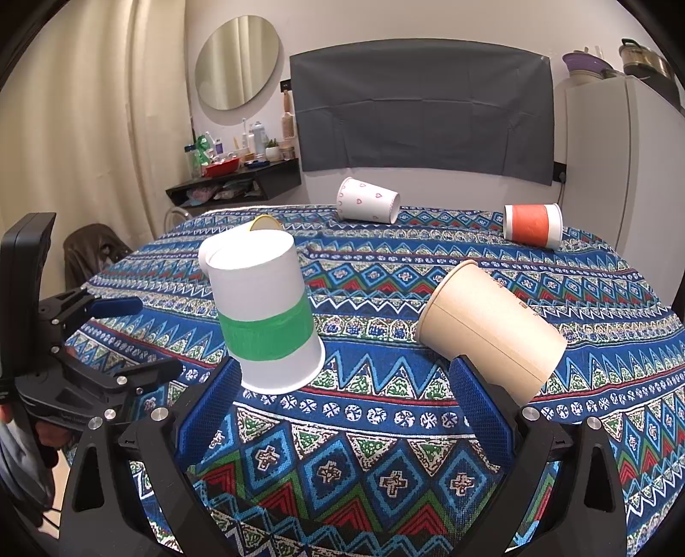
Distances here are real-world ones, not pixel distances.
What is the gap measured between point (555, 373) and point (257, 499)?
0.696 ft

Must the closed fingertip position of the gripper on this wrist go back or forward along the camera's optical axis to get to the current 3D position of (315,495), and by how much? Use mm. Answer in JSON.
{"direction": "back", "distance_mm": 28}

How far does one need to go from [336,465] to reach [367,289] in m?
0.170

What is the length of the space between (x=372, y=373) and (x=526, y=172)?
3.645 ft

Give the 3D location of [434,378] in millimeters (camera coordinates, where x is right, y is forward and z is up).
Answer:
(62, 161, -62)

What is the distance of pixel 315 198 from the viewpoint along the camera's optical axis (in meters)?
1.203

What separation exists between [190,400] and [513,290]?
0.284m

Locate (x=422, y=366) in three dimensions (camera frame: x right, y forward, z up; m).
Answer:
(0.056, 0.171, -0.056)

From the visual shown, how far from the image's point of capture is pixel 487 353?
0.414 feet

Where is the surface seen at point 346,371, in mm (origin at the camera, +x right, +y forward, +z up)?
(4, 174, -59)

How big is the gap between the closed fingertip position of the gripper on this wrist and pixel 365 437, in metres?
0.051

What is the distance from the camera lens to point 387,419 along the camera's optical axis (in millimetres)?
139

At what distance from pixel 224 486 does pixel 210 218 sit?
1.907 feet

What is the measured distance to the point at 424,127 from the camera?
0.877 m

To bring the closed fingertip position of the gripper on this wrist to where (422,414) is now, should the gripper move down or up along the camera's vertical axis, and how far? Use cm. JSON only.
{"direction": "down", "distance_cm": 4.1}

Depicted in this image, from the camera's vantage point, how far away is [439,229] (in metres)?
0.384

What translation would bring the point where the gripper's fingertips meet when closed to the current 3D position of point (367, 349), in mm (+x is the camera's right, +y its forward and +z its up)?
(19, 61, -11)

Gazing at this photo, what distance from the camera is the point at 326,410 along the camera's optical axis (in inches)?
5.84

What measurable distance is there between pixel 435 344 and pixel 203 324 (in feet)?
0.673

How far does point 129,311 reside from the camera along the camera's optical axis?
18.8 cm

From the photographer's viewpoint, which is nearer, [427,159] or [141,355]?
[141,355]

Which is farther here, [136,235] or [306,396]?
[136,235]

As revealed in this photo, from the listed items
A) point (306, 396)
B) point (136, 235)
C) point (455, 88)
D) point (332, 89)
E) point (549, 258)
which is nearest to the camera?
point (306, 396)

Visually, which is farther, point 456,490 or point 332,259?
point 332,259

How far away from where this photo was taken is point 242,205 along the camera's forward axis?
1.059 metres

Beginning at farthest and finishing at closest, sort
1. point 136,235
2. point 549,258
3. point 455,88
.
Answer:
point 136,235, point 455,88, point 549,258

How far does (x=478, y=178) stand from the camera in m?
0.911
